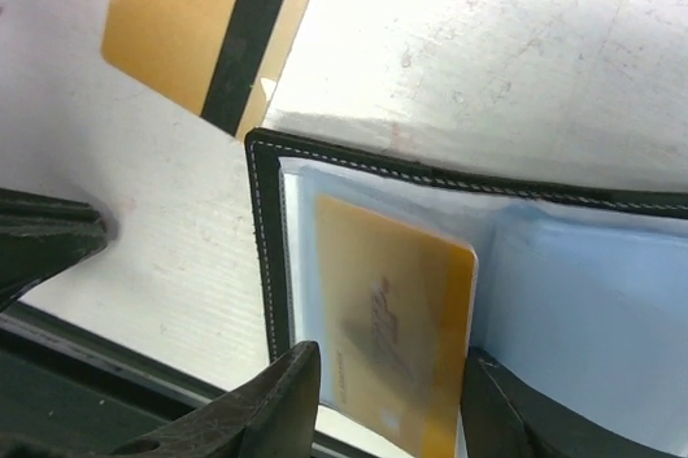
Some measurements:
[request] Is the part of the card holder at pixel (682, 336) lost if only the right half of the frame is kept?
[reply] no
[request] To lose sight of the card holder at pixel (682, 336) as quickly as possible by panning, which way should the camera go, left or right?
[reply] left
